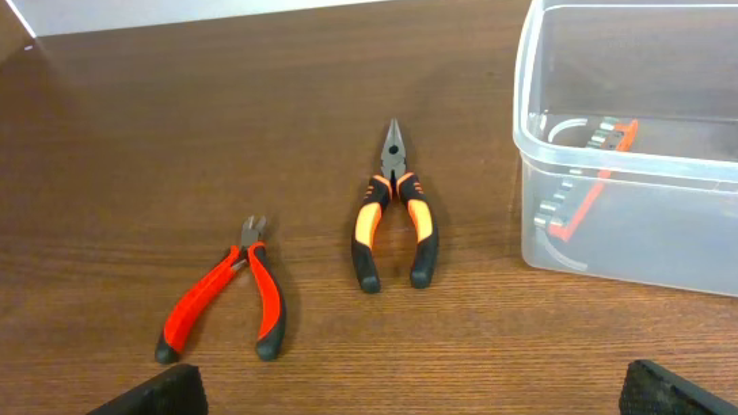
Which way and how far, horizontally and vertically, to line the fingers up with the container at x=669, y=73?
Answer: 183 mm to the right, 35 mm up.
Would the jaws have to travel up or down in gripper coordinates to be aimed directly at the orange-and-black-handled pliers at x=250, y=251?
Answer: Down.
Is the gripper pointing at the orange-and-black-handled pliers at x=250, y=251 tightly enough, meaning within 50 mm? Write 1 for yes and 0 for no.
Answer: 0
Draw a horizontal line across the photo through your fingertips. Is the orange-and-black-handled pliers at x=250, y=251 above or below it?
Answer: Above.
